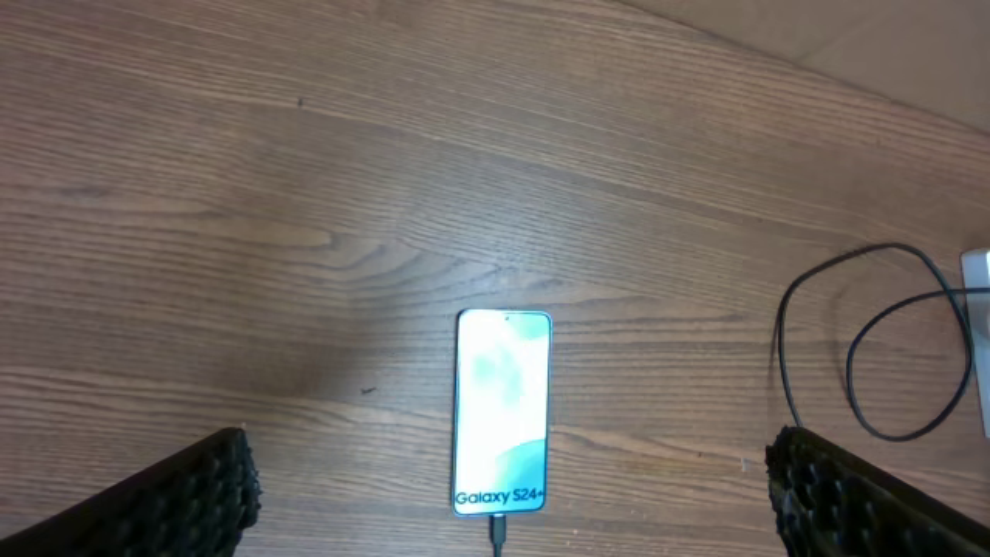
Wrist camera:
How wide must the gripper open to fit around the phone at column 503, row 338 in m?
It's about 0.07 meters across.
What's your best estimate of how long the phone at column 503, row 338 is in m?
Looks like 0.16 meters.
